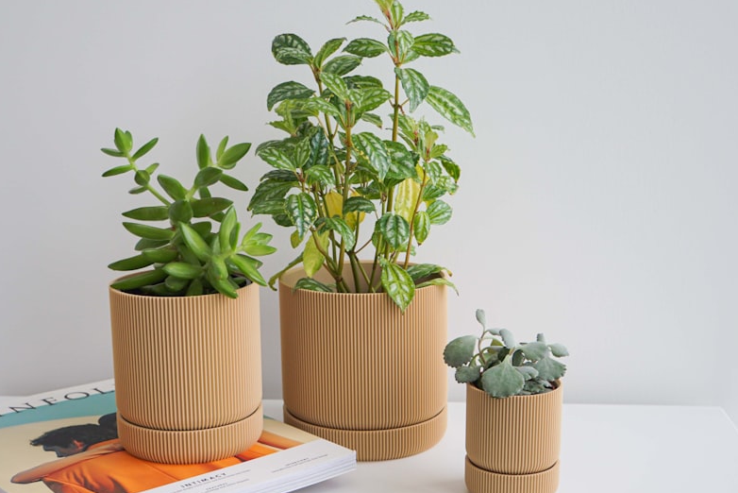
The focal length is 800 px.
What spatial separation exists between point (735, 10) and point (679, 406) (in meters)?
0.52

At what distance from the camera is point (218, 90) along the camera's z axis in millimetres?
1048

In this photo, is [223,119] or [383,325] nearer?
[383,325]

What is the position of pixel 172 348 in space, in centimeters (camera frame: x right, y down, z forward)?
(-19, 10, 78)

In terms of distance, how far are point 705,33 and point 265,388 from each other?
2.46 feet

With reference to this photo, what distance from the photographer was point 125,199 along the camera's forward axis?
1.07 metres

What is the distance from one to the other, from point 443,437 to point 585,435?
18 cm

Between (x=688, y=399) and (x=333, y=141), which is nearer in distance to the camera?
(x=333, y=141)

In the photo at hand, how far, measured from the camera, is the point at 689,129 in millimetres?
1035

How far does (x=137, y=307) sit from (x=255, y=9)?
448 mm

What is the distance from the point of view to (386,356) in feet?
2.86

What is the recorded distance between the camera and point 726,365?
1.09m

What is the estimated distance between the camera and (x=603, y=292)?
1.08m

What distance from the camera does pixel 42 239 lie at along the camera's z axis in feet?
3.57

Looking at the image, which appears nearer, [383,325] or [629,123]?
[383,325]

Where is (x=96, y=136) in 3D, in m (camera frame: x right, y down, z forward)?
(-0.36, -0.15, 1.06)

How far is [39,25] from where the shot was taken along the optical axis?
1040 mm

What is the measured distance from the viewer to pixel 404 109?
3.31 feet

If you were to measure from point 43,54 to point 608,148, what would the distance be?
2.45 ft

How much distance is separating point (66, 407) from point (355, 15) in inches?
24.0

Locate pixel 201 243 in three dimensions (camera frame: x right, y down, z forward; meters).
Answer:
(-0.17, 0.00, 0.78)
